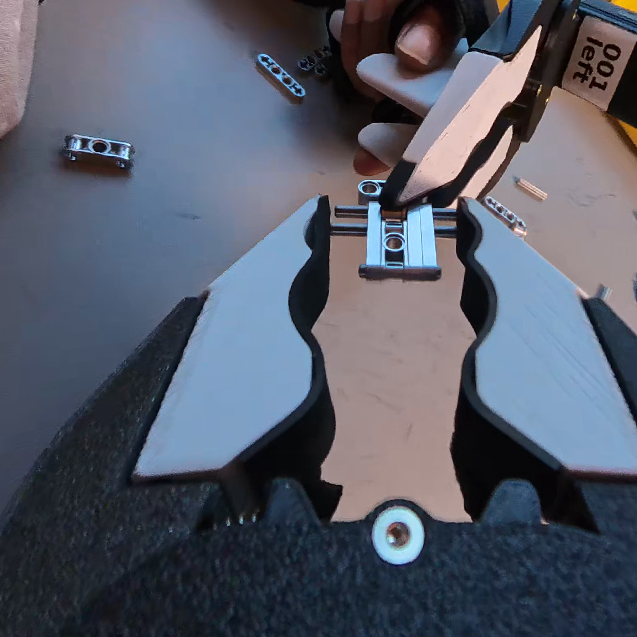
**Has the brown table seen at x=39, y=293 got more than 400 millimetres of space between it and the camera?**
no

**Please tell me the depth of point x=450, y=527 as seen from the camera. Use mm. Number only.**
55

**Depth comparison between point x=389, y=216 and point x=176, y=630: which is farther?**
point x=389, y=216

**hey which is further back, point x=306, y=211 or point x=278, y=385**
point x=306, y=211

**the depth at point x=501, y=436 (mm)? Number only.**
67

